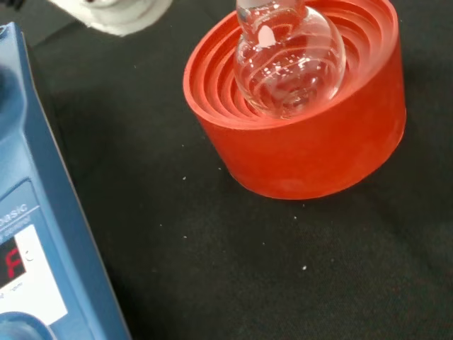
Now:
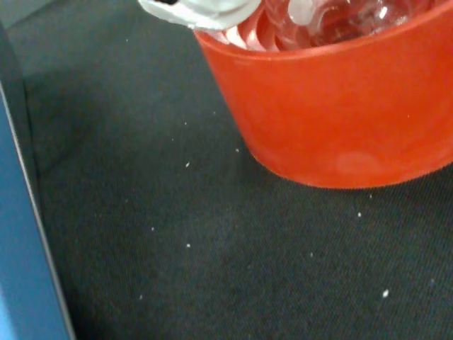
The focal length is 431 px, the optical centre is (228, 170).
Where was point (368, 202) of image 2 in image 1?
[300, 210]
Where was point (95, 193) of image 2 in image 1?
[118, 198]
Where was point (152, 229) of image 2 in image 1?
[160, 225]
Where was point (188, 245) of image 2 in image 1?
[185, 236]
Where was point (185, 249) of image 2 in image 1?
[182, 239]
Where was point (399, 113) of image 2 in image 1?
[314, 158]
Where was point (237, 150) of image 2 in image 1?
[219, 168]
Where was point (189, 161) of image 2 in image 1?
[185, 175]
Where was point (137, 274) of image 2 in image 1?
[151, 256]
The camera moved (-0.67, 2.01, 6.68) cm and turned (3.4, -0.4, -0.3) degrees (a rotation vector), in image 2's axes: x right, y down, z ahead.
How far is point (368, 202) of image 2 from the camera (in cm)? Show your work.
In image 1: (300, 210)
Lens distortion: small
Corrected for the turn = (300, 210) rotated by (-3.4, 0.4, 0.3) degrees = (303, 236)
Shift in x = 303 − 368 = -65 px
Pixels from centre = 303 − 228 = 75 px
Depth = (focal length × move right − pixels from centre × move ahead) / shift = (431 × (-0.67) − 75 × 6.68) / (-65) = (-288.77 − 501) / (-65) = -789.77 / (-65) = 12.2 cm
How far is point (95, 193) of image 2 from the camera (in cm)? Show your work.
In image 1: (118, 198)
Lens distortion: small
Corrected for the turn = (118, 198) rotated by (-3.4, 0.4, 0.3) degrees = (120, 223)
Shift in y = 223 − 193 = 30 px
Pixels from centre = 223 − 170 = 53 px
Depth = (focal length × move down − pixels from centre × move ahead) / shift = (431 × 2.01 − 53 × 6.68) / 30 = (866.31 − 354.04) / 30 = 512.27 / 30 = 17.1 cm
